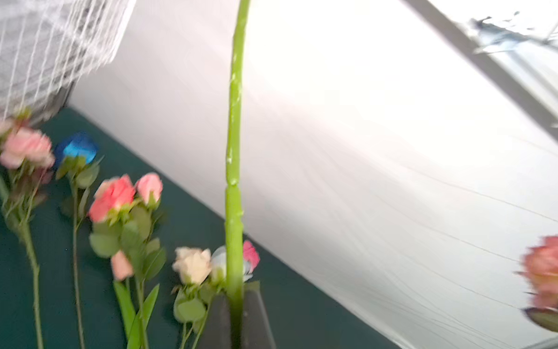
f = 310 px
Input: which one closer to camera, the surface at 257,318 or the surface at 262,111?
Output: The surface at 257,318.
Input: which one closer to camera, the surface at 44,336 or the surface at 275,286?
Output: The surface at 44,336.
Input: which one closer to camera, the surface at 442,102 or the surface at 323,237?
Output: The surface at 442,102.
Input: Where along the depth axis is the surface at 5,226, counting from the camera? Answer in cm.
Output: About 41.3 centimeters.
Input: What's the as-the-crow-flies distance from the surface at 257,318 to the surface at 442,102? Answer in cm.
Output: About 57.6 centimeters.
